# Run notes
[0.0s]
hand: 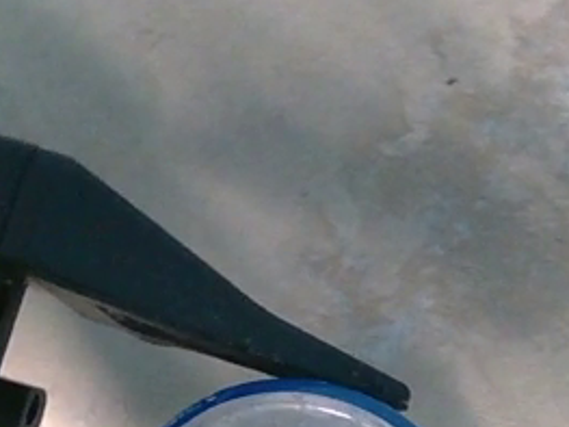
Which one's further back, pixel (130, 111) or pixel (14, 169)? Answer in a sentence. When pixel (130, 111) and pixel (14, 169) are compared by camera distance, the farther is pixel (130, 111).
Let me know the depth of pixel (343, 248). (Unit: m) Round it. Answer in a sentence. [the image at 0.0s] Along the camera's viewing axis, pixel (343, 248) is 0.26 meters out.
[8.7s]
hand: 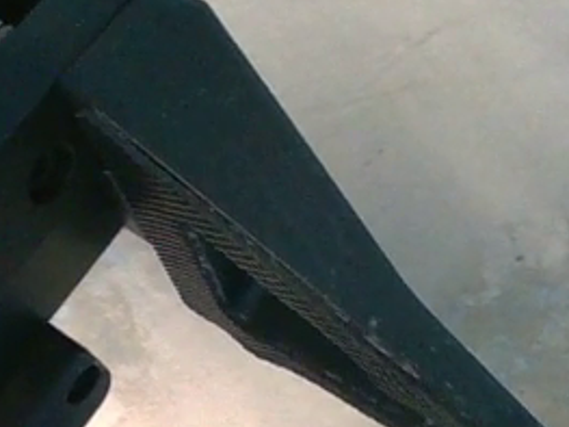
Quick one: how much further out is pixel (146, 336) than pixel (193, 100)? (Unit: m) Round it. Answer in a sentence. Subtracting the depth of pixel (193, 100) from that of pixel (146, 336) gives 0.27 meters.
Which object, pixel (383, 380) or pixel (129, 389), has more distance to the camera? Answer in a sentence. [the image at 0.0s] Between pixel (383, 380) and pixel (129, 389), the greater distance from the camera belongs to pixel (129, 389).
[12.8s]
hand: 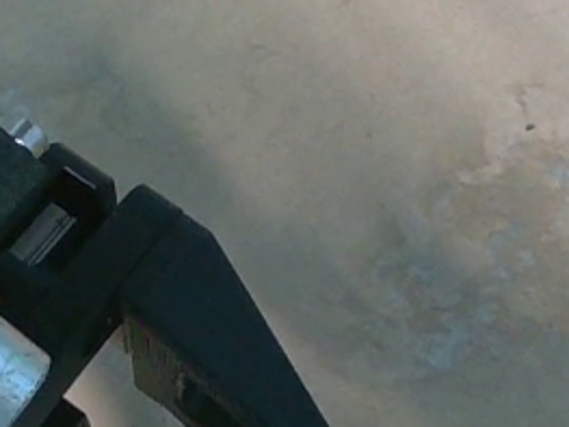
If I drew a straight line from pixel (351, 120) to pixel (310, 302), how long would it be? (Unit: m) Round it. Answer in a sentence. Between pixel (351, 120) and pixel (310, 302), the distance is 0.07 meters.
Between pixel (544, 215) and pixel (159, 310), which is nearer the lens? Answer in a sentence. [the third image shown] When pixel (159, 310) and pixel (544, 215) are compared by distance to the camera, the closer is pixel (159, 310).
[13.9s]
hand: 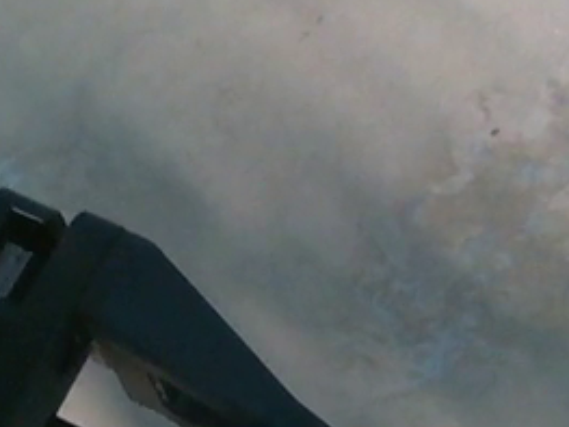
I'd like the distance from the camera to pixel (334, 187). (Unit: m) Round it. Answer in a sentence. The photo places pixel (334, 187) at a depth of 0.30 meters.
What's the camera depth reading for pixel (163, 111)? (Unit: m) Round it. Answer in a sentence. From the lens, pixel (163, 111) is about 0.33 meters away.
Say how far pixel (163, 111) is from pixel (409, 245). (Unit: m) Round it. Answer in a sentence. The actual distance between pixel (163, 111) and pixel (409, 245) is close to 0.11 meters.
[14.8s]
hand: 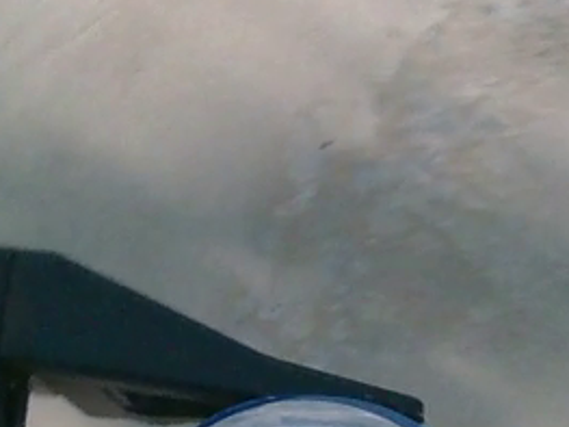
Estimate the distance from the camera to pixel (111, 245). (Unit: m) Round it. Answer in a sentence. Pixel (111, 245) lies at roughly 0.30 meters from the camera.
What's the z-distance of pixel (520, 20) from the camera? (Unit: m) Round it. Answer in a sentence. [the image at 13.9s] Along the camera's viewing axis, pixel (520, 20) is 0.32 meters out.
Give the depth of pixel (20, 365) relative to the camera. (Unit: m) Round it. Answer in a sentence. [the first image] From where the picture was taken, pixel (20, 365) is about 0.26 meters away.
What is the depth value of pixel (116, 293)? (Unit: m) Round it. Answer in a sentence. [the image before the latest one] In camera coordinates, pixel (116, 293) has a depth of 0.16 meters.
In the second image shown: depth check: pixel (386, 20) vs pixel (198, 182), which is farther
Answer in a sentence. Between pixel (386, 20) and pixel (198, 182), the one lying at greater depth is pixel (386, 20).
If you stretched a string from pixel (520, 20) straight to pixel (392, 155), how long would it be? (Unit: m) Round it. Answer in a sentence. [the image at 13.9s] The Euclidean distance from pixel (520, 20) to pixel (392, 155) measures 0.07 meters.
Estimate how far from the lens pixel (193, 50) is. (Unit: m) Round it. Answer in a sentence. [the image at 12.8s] Pixel (193, 50) is at a depth of 0.31 meters.
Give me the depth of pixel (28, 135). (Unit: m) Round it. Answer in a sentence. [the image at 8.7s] The scene depth at pixel (28, 135) is 0.10 meters.
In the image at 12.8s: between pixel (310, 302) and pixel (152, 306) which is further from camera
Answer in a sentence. Of the pair pixel (310, 302) and pixel (152, 306), the one farther out is pixel (310, 302).
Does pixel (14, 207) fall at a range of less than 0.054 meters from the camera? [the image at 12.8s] no
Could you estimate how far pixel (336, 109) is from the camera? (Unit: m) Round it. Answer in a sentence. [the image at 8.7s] The camera is separated from pixel (336, 109) by 0.41 meters.
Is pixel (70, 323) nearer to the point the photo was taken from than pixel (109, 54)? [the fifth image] yes
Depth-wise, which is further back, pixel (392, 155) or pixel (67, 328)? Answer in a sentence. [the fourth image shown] As for pixel (392, 155) and pixel (67, 328), the farther away is pixel (392, 155).
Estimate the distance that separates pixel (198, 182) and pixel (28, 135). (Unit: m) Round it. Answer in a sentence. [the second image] Between pixel (198, 182) and pixel (28, 135), the distance is 0.02 meters.
